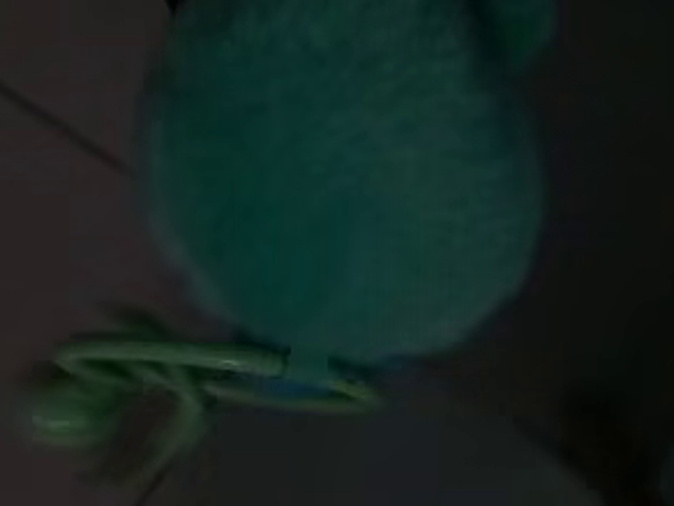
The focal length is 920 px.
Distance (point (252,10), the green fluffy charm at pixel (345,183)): 1.8 cm
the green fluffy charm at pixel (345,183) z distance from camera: 8.4 cm
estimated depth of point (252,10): 7.8 cm
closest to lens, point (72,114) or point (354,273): point (354,273)
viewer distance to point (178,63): 8.4 cm
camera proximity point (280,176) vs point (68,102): point (280,176)
